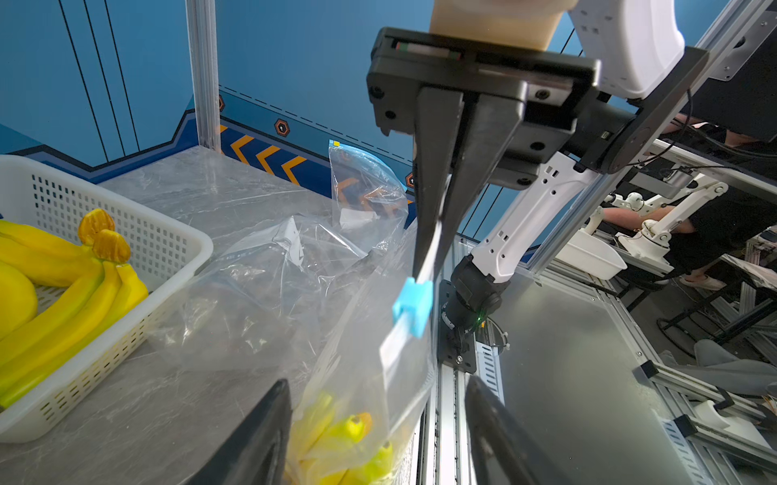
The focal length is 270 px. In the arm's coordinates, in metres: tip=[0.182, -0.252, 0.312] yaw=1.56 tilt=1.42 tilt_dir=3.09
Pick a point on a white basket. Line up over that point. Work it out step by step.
White basket: pixel (179, 243)
Spot straight below the gripper: below the image
Error right in the image ≈ -0.240 m
Error up in the image ≈ 0.269 m
Image right, in the arm's axes = (cos(yaw), sin(yaw)) = (cos(1.56), sin(1.56)) = (0.011, 1.000)
Image up, in the arm's axes = (-sin(yaw), cos(yaw)) = (-1.000, 0.011)
Move = error right · image right + error up · image up = -0.240 · (0.011, 1.000) + 0.269 · (-1.000, 0.011) = (-0.272, -0.237) m
Goal = tip + move = (0.182, -0.252) + (-0.272, -0.237) = (-0.090, -0.489) m
Length of the move = √((-0.272)² + (-0.237)²) = 0.361 m
Lined up before the move (within 0.02 m)? 0.361 ≥ 0.02, so no
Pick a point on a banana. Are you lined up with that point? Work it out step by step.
Banana: pixel (68, 334)
Spot straight below the gripper: below the image
Error right in the image ≈ -0.288 m
Error up in the image ≈ 0.139 m
Image right, in the arm's axes = (cos(yaw), sin(yaw)) = (cos(1.56), sin(1.56)) = (0.011, 1.000)
Image up, in the arm's axes = (-sin(yaw), cos(yaw)) = (-1.000, 0.011)
Move = error right · image right + error up · image up = -0.288 · (0.011, 1.000) + 0.139 · (-1.000, 0.011) = (-0.142, -0.286) m
Goal = tip + move = (0.182, -0.252) + (-0.142, -0.286) = (0.040, -0.538) m
Length of the move = √((-0.142)² + (-0.286)²) = 0.319 m
Lined up (within 0.02 m)? 0.319 ≥ 0.02, so no
